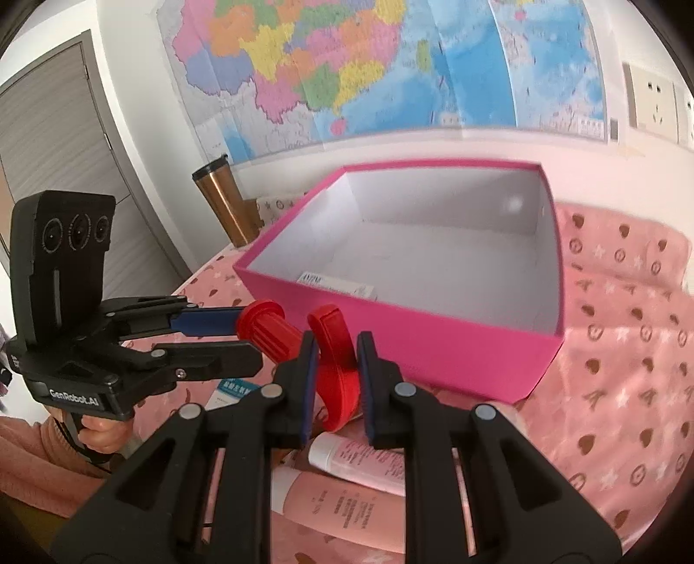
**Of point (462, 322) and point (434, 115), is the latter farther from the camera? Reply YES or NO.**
YES

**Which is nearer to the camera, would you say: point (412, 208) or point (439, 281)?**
point (439, 281)

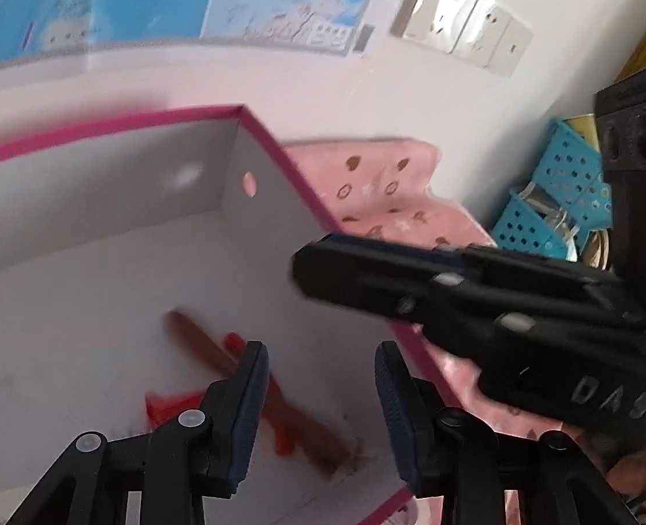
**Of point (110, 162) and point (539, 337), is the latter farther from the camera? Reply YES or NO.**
NO

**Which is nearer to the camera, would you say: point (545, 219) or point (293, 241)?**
point (293, 241)

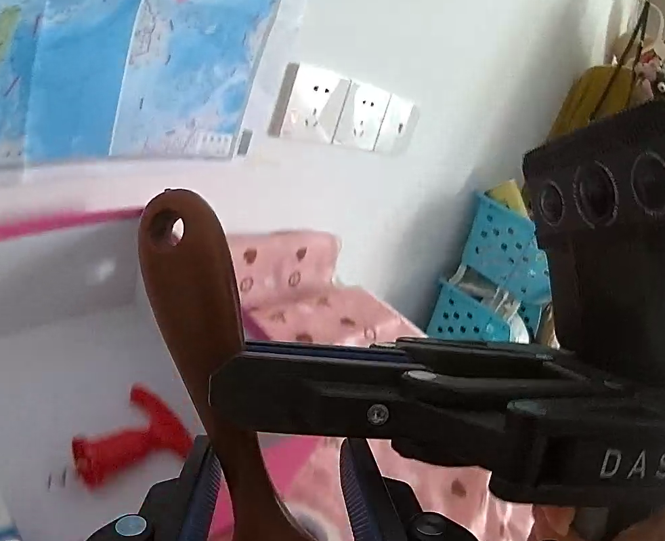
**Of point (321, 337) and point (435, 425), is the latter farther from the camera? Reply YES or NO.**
NO

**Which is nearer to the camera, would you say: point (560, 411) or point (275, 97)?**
point (560, 411)

